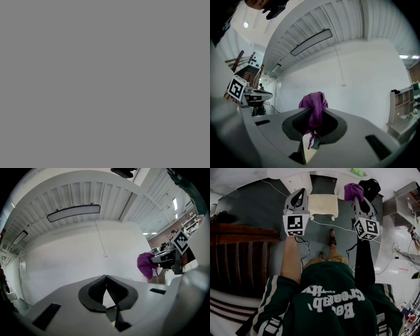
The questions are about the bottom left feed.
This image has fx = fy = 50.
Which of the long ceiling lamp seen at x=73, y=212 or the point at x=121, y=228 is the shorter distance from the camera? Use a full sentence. Looking at the long ceiling lamp seen at x=73, y=212 and the point at x=121, y=228, the camera sits closer to the long ceiling lamp seen at x=73, y=212.
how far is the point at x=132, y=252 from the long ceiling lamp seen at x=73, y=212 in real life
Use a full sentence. The 3D distance between the long ceiling lamp seen at x=73, y=212 and the point at x=132, y=252 comes to 1.8 m.
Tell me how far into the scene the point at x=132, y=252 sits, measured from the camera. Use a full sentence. Measured from the camera, the point at x=132, y=252 is 1.3 m away.
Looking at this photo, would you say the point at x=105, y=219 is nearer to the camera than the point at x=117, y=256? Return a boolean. False
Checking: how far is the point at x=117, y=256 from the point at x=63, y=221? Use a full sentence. The estimated distance from the point at x=63, y=221 to the point at x=117, y=256 is 1.9 m.
